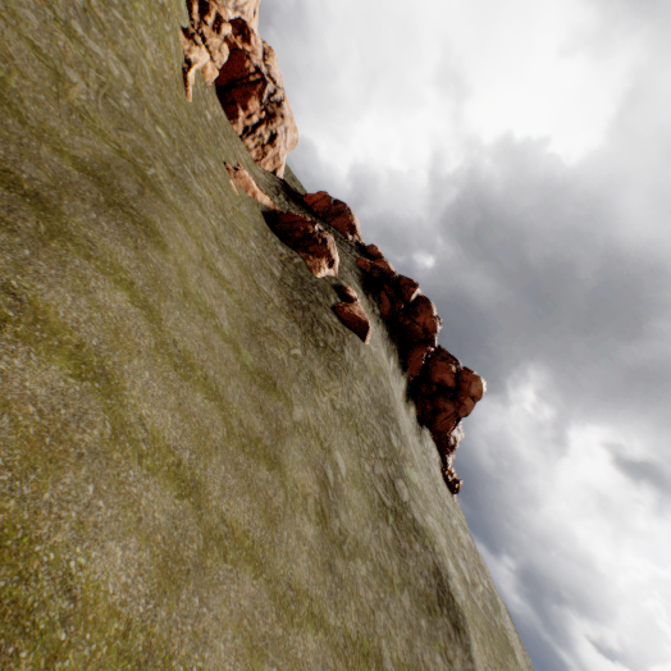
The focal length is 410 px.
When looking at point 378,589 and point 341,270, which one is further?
point 341,270

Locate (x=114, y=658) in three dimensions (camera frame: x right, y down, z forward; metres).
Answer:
(-2.90, 4.26, 5.21)

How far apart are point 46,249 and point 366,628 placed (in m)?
13.9

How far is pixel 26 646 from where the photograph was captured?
4.26m

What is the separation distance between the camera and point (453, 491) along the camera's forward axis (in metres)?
38.5

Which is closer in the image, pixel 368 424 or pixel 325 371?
pixel 325 371

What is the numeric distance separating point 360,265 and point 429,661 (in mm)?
27631

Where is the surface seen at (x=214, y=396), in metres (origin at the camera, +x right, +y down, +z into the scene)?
(-3.26, 1.67, 11.02)

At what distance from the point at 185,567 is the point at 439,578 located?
16.1 m

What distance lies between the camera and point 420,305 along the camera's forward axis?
122 ft

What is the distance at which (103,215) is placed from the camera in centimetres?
1023

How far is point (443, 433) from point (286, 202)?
27724 mm

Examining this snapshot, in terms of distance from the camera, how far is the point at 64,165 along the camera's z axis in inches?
406

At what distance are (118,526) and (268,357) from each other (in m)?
10.0

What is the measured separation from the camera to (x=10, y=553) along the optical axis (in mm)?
4531

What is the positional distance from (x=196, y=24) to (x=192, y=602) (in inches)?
1316

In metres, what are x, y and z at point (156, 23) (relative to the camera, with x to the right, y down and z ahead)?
(-9.46, -16.47, 22.52)

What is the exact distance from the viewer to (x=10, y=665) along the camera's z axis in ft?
13.3

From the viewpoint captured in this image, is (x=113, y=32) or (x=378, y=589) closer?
(x=378, y=589)

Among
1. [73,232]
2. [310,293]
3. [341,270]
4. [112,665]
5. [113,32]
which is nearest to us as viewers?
[112,665]

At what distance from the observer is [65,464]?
5664 millimetres

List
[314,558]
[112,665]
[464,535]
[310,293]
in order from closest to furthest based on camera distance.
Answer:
1. [112,665]
2. [314,558]
3. [310,293]
4. [464,535]

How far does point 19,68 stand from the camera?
1102 cm
